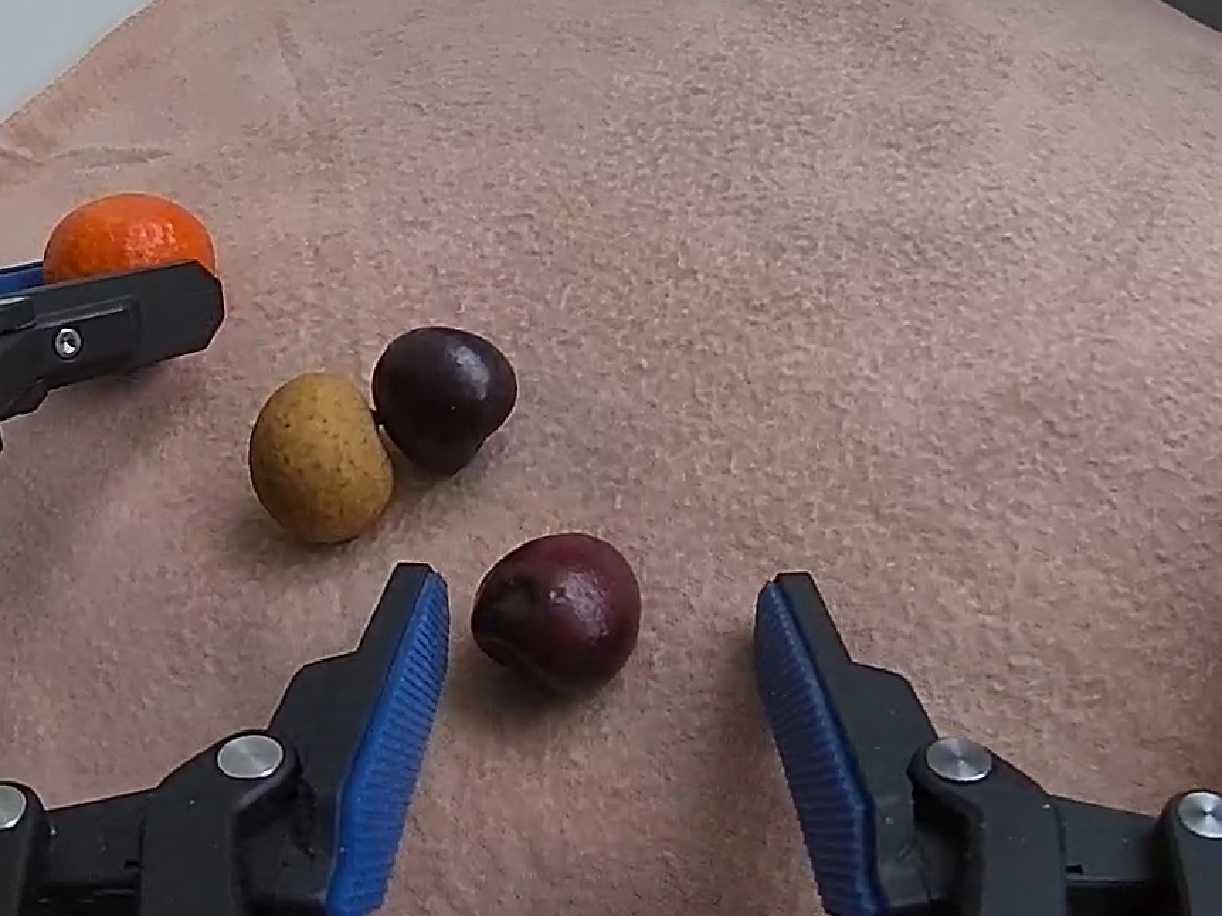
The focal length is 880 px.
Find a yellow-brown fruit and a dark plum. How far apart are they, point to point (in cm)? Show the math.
Yellow-brown fruit: pixel (322, 458), depth ≈ 13.5 cm
Dark plum: pixel (443, 399), depth ≈ 14.3 cm
Gap across the image ≈ 2.1 cm
Depth gap = 14.3 - 13.5 = 0.8 cm
Distance = sqrt(gap across the image^2 + depth gap^2) = sqrt(2.1^2 + 0.8^2) = 2.2 cm
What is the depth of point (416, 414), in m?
0.14
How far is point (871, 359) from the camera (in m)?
0.15
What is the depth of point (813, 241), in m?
0.17
